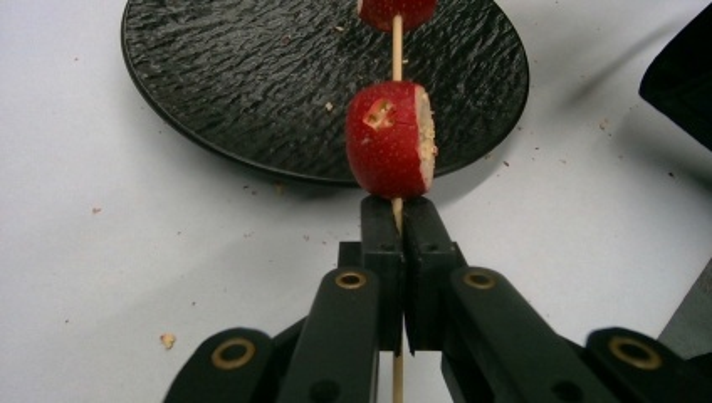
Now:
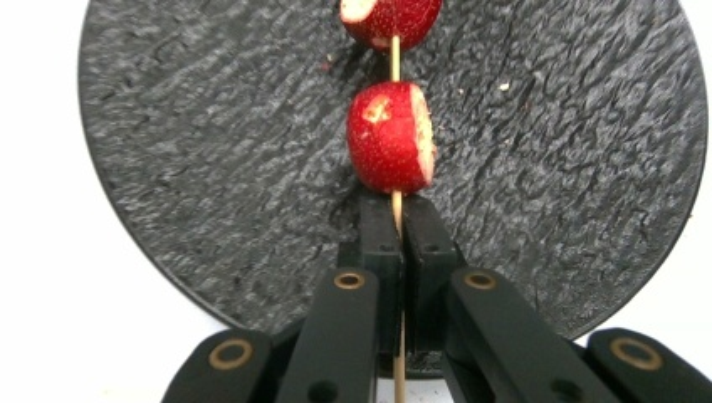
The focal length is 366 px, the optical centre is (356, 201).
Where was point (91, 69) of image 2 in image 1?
[132, 14]
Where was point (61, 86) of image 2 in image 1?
[102, 39]
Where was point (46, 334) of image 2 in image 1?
[57, 172]
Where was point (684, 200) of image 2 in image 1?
[514, 114]
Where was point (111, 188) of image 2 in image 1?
[134, 68]
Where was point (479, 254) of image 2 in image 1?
hidden
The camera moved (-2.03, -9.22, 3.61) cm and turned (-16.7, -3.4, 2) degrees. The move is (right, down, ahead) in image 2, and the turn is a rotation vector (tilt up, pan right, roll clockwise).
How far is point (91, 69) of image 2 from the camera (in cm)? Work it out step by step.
Match in image 1: (132, 14)
Lens distortion: small
Corrected for the turn = (132, 14) rotated by (16.7, 3.4, -2) degrees = (106, -127)
Disparity in y = -127 − 69 = -196 px
Pixels from centre = -127 − 201 = -328 px
Depth = (focal length × move down − pixels from centre × move ahead) / disparity = (366 × (-9.22) − (-328) × 3.61) / (-196) = (-3374.52 − (-1184.08)) / (-196) = -2190.44 / (-196) = 11.2 cm
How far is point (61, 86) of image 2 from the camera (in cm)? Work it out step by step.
Match in image 1: (102, 39)
Lens distortion: small
Corrected for the turn = (102, 39) rotated by (16.7, 3.4, -2) degrees = (80, -90)
Disparity in y = -90 − 86 = -176 px
Pixels from centre = -90 − 201 = -291 px
Depth = (focal length × move down − pixels from centre × move ahead) / disparity = (366 × (-9.22) − (-291) × 3.61) / (-176) = (-3374.52 − (-1050.51)) / (-176) = -2324.01 / (-176) = 13.2 cm
